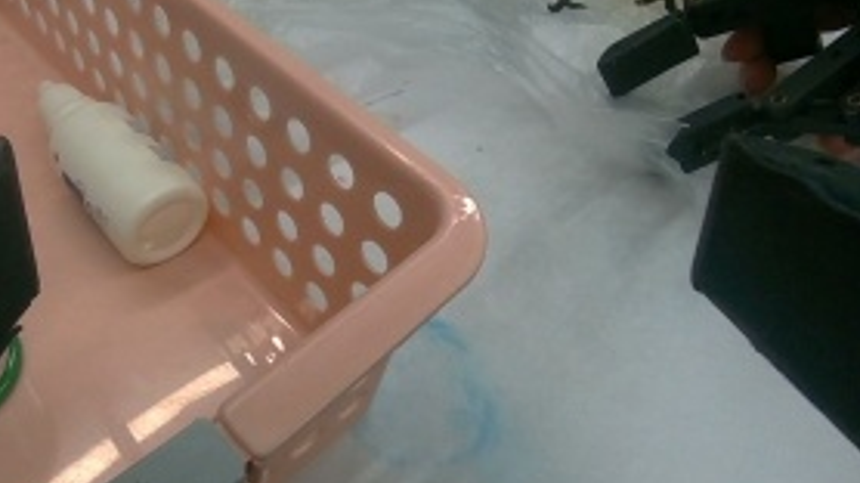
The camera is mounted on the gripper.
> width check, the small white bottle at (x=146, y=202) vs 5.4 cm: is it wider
No.
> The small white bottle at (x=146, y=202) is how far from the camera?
7.6 in from the camera.
